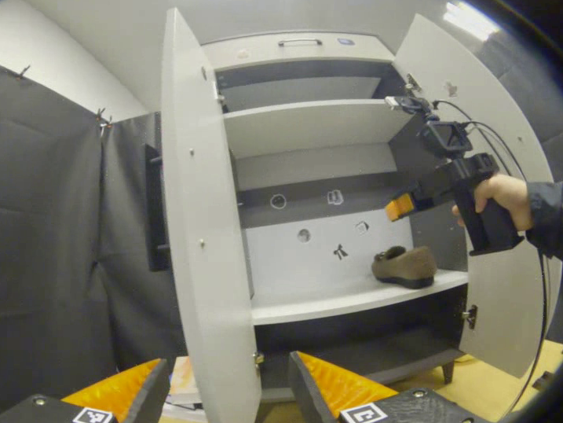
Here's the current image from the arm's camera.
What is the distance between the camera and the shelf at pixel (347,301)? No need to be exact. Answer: approx. 18 inches
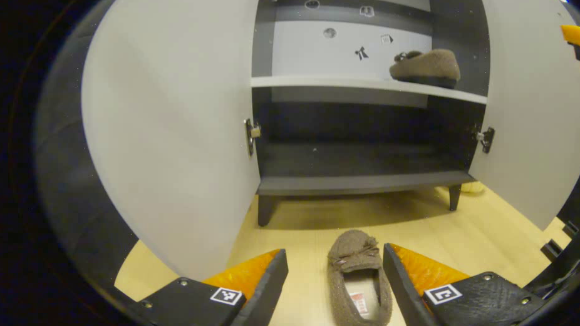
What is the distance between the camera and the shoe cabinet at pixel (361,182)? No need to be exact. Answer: approx. 13 inches
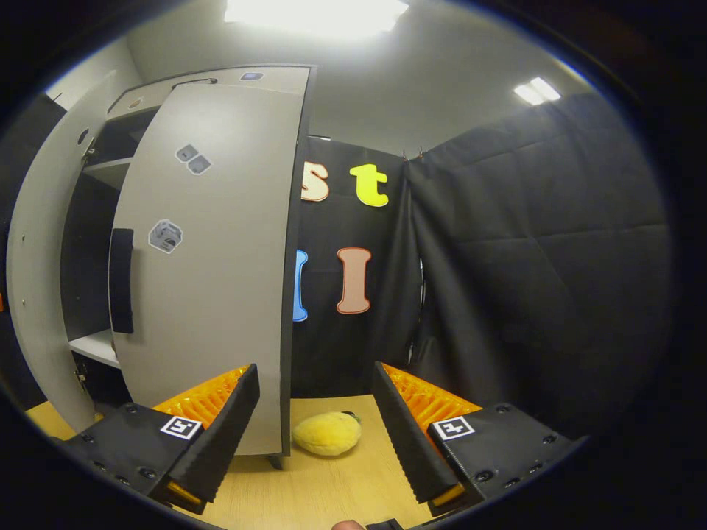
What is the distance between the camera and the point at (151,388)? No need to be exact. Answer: approx. 8 inches
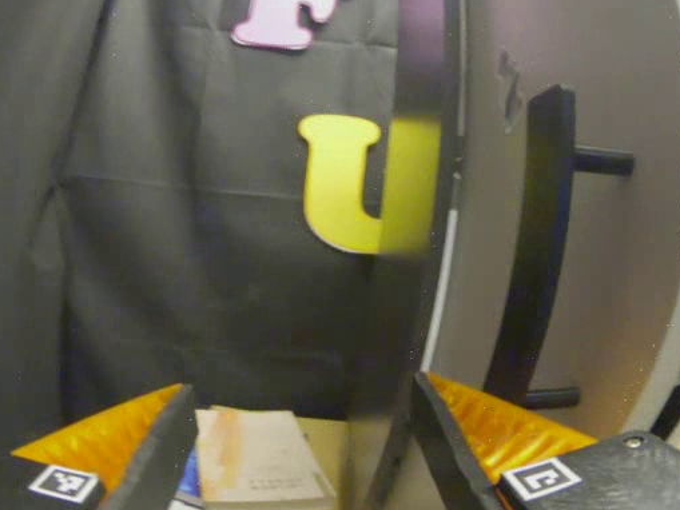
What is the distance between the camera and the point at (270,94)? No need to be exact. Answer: approx. 32 inches
